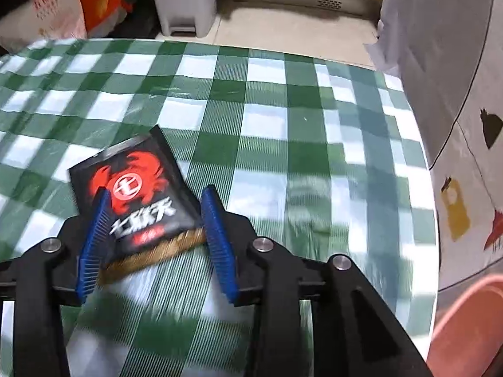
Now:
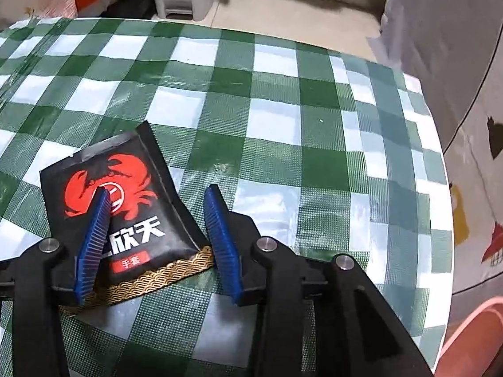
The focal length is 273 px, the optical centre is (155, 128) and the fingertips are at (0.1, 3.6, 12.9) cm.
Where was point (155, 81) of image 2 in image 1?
[163, 93]
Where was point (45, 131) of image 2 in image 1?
[70, 137]
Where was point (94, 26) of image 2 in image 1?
[107, 46]
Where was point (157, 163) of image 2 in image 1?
[167, 157]
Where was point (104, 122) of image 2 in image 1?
[122, 127]
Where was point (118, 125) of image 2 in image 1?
[134, 130]
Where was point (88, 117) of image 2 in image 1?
[108, 124]
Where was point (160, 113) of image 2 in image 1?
[169, 119]
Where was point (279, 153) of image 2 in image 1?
[269, 147]
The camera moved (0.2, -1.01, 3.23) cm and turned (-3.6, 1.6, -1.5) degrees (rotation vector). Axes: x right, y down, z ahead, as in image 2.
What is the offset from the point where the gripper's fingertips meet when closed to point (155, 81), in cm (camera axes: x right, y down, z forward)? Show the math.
In image 1: (163, 93)
Lens distortion: small
Corrected for the turn = (163, 93) rotated by (3.6, -1.6, 1.5) degrees = (157, 76)
Parallax in y = 76 − 81 = -5 px, too small to triangulate
Estimated depth ≈ 18.4 cm
Right of the camera = (x − centre x) × depth / focal length = (155 − 155) × 18.4 / 273 = 0.0 cm
Down from the camera = (y − centre y) × depth / focal length = (81 − 128) × 18.4 / 273 = -3.2 cm
Offset = (right, down, depth) − fingertips = (0.0, -3.2, 18.4) − (0.1, 3.6, 12.9) = (-0.1, -6.8, 5.5) cm
Would closing now pinch that exact spot? no
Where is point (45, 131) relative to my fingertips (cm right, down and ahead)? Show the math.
In image 1: (70, 137)
Lens distortion: too large to triangulate
Estimated depth ≈ 17.2 cm
Right of the camera ≈ -7.3 cm
Down from the camera ≈ 0.3 cm
Offset = (right, down, depth) − fingertips = (-7.3, 0.3, 17.2) − (0.1, 3.6, 12.9) = (-7.4, -3.3, 4.3) cm
Would closing now pinch that exact spot? no
